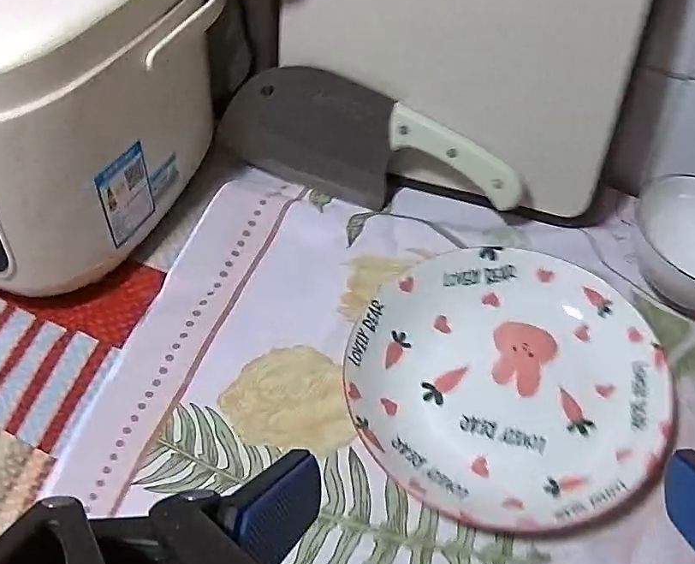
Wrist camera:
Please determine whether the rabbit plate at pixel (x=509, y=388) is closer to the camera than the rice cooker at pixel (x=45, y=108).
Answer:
nope
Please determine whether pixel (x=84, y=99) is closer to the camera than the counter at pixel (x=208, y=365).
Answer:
yep
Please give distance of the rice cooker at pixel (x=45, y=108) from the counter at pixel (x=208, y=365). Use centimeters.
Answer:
19.0 cm
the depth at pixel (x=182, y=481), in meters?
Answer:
0.357 m
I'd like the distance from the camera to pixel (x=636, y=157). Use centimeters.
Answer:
48.0 cm
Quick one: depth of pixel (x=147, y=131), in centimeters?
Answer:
41.4 cm
